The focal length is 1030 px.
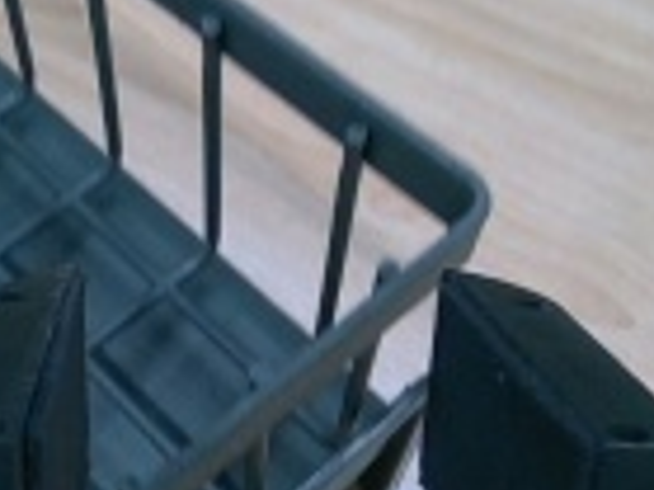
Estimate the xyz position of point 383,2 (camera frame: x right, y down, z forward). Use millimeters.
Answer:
(14, -66, 289)

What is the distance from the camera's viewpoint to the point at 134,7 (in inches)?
11.10

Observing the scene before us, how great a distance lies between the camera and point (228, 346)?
0.208m

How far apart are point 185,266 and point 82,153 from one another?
41 millimetres

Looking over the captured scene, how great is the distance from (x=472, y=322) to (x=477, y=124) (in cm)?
17.8

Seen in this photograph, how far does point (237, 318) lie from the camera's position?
0.697ft

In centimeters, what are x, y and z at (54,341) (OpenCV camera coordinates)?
(-2.4, 0.8, 8.7)

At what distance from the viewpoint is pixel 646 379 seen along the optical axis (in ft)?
0.753

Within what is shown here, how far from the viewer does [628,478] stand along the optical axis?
0.246ft

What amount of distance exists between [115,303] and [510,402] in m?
0.139

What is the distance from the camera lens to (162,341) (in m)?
0.207

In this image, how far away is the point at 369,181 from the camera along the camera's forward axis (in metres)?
0.261

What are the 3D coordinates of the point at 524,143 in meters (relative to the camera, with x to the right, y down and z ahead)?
(0.047, -0.024, 0.265)

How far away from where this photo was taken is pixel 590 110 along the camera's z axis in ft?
0.893

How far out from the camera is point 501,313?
9.4 centimetres
